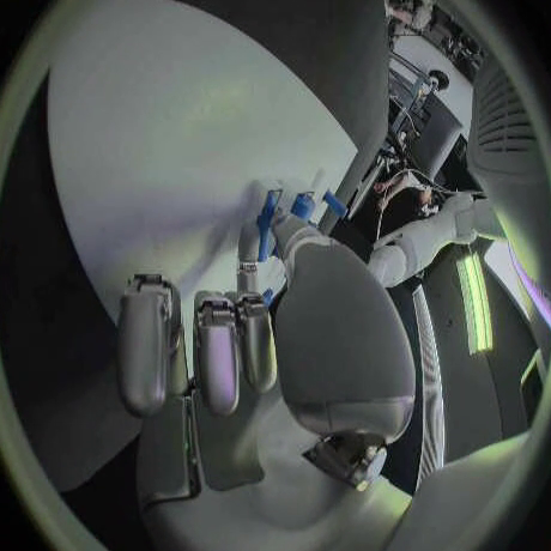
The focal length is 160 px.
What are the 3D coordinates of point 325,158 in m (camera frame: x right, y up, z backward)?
(0.062, 0.116, -0.176)

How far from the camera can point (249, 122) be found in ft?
0.248

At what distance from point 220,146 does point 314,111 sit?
0.091m

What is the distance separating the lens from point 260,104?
0.236 feet

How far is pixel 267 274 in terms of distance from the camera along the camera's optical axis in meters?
0.282

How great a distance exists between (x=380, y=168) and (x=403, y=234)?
1408 mm

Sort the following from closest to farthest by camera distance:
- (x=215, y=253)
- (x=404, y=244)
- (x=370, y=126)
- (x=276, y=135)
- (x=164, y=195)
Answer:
(x=164, y=195), (x=276, y=135), (x=215, y=253), (x=370, y=126), (x=404, y=244)

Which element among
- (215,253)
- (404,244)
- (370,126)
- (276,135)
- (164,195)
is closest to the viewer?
(164,195)

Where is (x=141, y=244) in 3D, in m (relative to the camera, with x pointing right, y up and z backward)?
(-0.069, 0.013, -0.066)

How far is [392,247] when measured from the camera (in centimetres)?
34.5

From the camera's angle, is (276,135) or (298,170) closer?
(276,135)

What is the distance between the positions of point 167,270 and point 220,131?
0.245ft

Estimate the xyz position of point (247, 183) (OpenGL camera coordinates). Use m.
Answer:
(-0.020, 0.052, -0.107)

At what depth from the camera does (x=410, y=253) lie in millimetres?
326

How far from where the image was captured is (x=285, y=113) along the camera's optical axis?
0.292 ft

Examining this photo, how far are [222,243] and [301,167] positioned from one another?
3.87 inches

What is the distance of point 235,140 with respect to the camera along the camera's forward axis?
77mm

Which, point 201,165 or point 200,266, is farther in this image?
point 200,266

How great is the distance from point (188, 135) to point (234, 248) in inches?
3.75

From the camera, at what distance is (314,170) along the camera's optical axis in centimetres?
17.4

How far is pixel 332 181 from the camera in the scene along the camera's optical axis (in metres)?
0.248

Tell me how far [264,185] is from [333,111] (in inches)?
4.04

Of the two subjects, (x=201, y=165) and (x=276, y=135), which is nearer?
(x=201, y=165)
